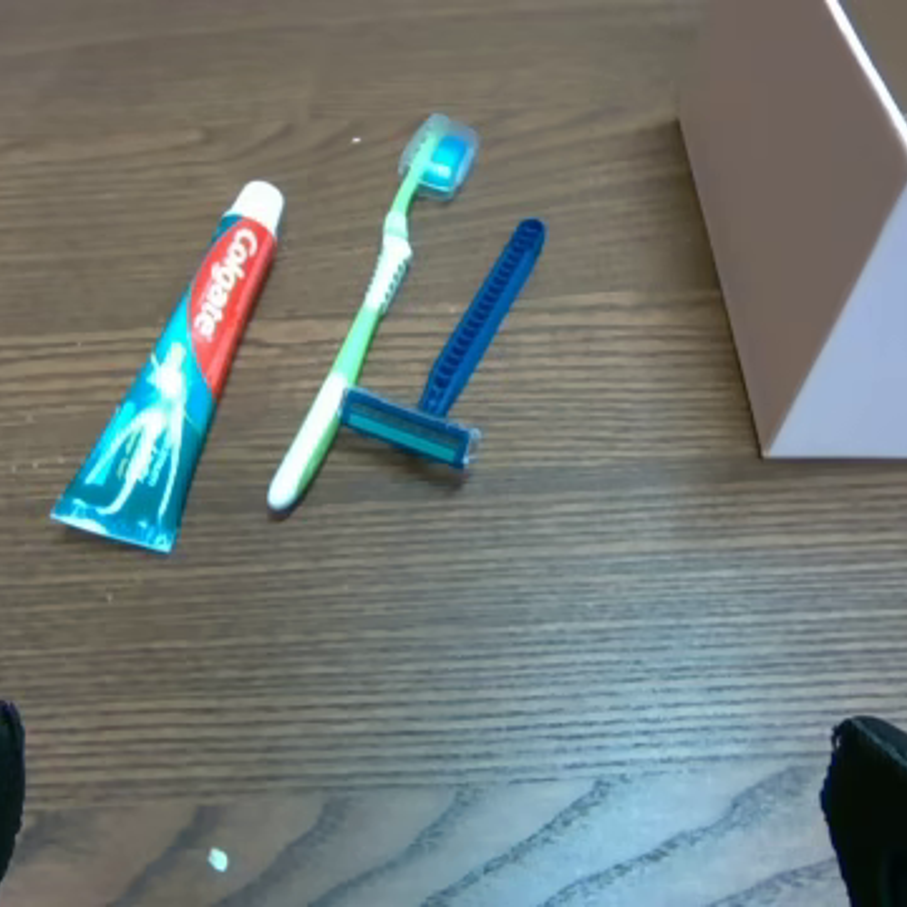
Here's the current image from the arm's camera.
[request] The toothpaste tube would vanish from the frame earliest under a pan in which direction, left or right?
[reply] Right.
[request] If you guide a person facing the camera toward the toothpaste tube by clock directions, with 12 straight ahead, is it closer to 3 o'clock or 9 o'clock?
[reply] 3 o'clock.
